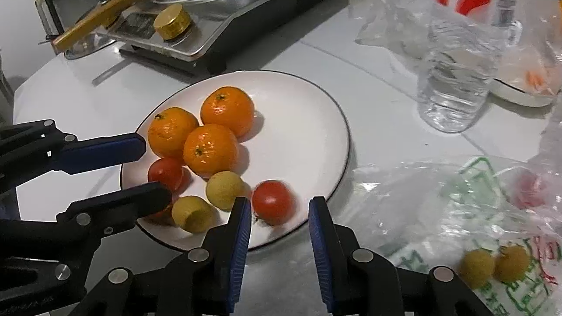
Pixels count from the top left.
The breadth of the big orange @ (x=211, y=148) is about 3.9 centimeters.
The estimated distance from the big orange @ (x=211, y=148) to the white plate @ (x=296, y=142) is 7.0 centimeters.
